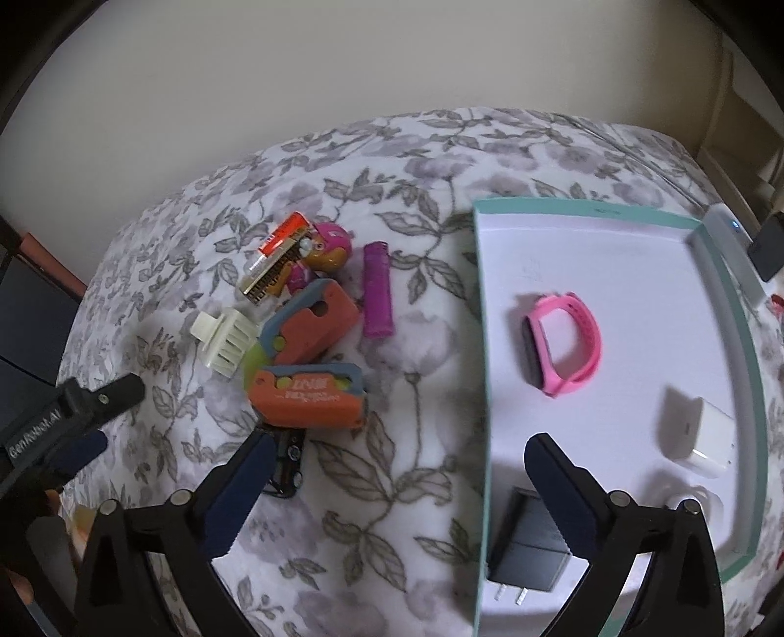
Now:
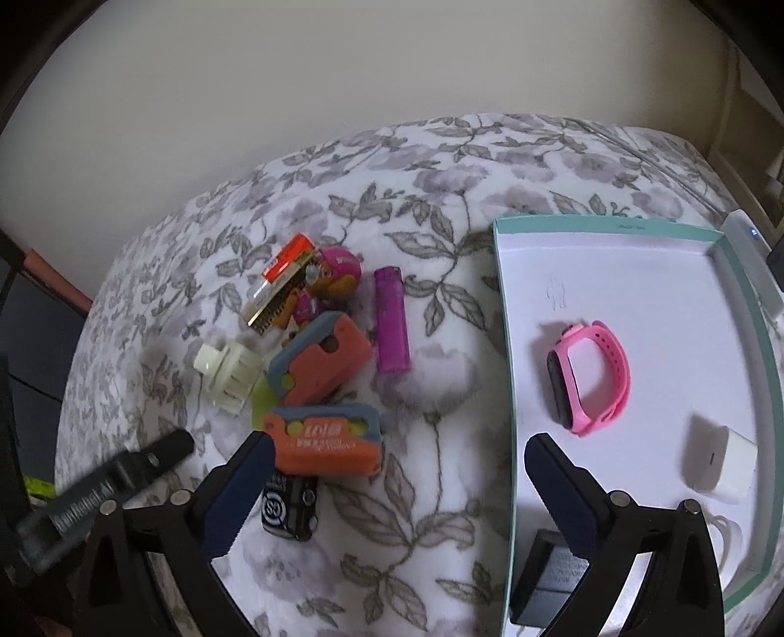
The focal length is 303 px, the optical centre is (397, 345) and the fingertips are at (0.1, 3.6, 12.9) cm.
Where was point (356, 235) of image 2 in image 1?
[348, 215]
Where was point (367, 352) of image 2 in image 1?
[354, 316]
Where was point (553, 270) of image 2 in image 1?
[531, 249]
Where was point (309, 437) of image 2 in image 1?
[297, 390]
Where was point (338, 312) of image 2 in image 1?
[328, 279]
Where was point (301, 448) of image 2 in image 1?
[288, 399]
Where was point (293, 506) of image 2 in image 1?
[279, 461]
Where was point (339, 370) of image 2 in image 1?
[328, 332]
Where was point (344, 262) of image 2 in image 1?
[336, 236]
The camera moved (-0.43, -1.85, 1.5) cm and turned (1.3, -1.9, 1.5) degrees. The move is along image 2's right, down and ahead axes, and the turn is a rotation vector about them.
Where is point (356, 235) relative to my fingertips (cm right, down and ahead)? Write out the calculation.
Same point in image 1: (348, 215)
Lens distortion: too large to triangulate
Depth by eye: about 24.9 cm
Right of the camera: about -3.6 cm
Down from the camera: about -9.5 cm
Offset = (right, down, depth) - fingertips = (-3.6, -9.5, 24.9) - (0.1, 3.6, 12.9) = (-3.7, -13.1, 12.0) cm
Between the fingers? no
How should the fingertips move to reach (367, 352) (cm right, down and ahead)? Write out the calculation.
Same point in image 1: (354, 316)
Lens distortion: small
With the camera's turn undone = (354, 316) rotated by (-1.3, 1.9, -1.5) degrees = (364, 324)
Parallax in y = 324 - 352 = -28 px
Pixels from centre = 324 - 345 = -21 px
Depth = (focal length * move down - pixels from centre * move ahead) / parallax = (303 * (-1.85) - (-21) * 1.5) / (-28) = (-560.55 - (-31.5)) / (-28) = -529.05 / (-28) = 18.9 cm
Right of the camera = (x - centre x) * depth / focal length = (367 - 397) * 18.9 / 303 = -1.9 cm
Down from the camera = (y - centre y) * depth / focal length = (352 - 345) * 18.9 / 303 = 0.4 cm
Offset = (right, down, depth) - fingertips = (-1.9, 0.4, 18.9) - (0.1, 3.6, 12.9) = (-2.0, -3.2, 6.0) cm
Between the fingers? no
